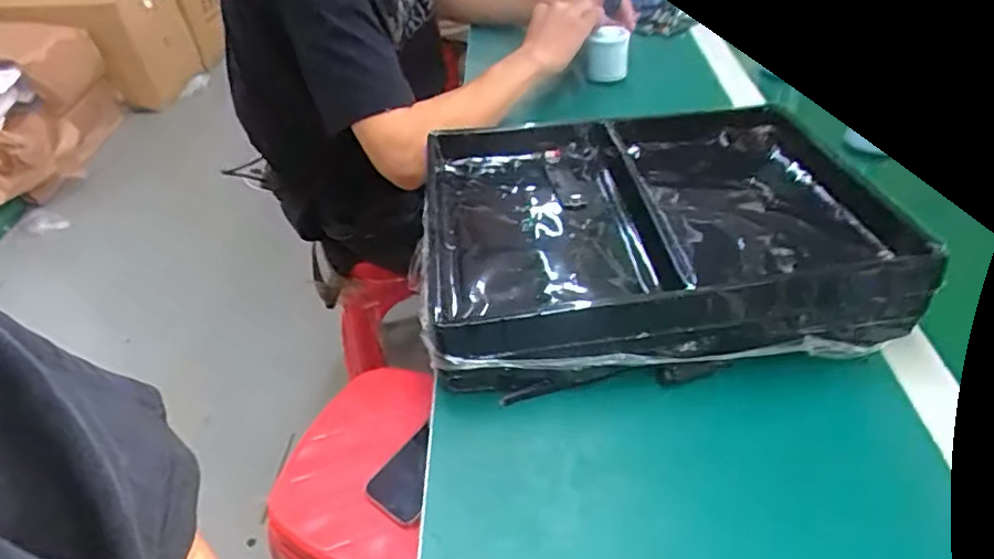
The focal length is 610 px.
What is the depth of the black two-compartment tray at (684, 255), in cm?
55.0
